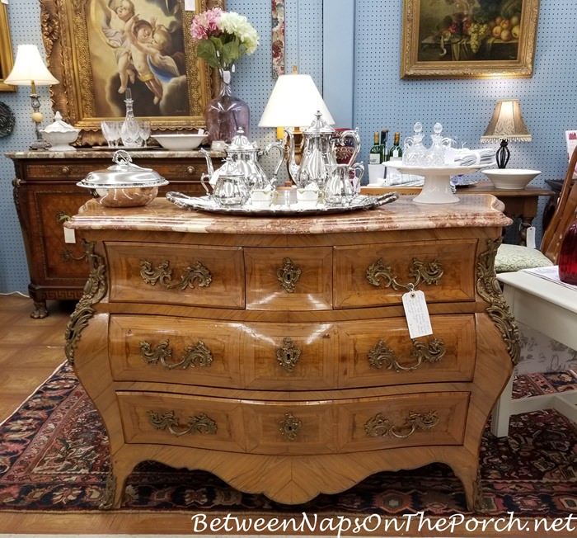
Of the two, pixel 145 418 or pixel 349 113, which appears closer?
pixel 145 418

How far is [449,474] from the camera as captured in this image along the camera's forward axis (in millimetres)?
2299

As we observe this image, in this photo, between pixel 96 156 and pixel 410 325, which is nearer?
pixel 410 325

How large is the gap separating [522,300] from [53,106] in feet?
12.6

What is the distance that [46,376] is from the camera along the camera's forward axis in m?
3.31

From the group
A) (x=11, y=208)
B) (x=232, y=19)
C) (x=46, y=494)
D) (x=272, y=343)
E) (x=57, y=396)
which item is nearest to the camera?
(x=272, y=343)

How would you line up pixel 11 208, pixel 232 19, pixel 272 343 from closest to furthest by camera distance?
pixel 272 343 → pixel 232 19 → pixel 11 208

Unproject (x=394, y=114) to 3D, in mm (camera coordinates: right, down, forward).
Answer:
(864, -1261, 4371)

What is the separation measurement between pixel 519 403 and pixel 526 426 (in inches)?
7.0

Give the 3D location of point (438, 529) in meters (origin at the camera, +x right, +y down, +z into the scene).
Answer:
(0.56, 0.97, 2.01)

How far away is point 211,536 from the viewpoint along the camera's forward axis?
1987 millimetres

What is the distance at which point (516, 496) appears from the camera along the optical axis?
7.09 feet

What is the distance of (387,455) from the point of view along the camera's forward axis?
2.00 meters

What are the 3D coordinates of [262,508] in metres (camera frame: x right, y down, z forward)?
(-0.10, 0.94, 2.11)

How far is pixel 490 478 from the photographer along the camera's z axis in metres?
2.28

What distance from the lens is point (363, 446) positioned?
197 cm

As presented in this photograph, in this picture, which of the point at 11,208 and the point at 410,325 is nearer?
the point at 410,325

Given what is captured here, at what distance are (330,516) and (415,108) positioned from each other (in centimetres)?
333

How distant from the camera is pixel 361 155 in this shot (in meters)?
4.50

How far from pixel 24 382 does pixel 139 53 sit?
8.65 ft

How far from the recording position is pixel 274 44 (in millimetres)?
4238

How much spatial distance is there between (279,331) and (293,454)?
1.57 feet

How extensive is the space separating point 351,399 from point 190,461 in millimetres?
670
